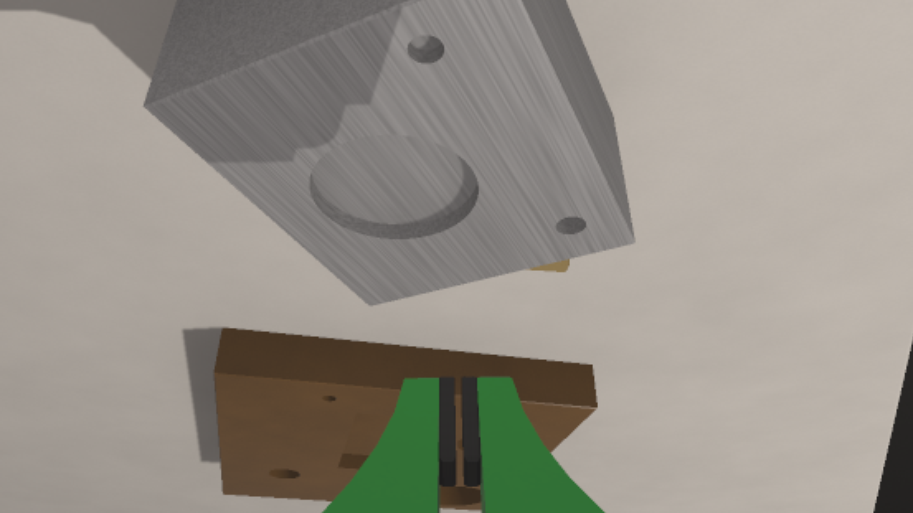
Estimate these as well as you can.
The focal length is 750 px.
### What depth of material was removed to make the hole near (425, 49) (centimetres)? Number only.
0.3

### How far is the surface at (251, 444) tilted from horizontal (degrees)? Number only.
0

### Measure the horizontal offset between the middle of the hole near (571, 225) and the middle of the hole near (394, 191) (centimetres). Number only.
3.9

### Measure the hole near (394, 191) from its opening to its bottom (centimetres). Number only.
0.4

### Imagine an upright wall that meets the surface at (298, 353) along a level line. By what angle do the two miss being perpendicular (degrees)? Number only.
90

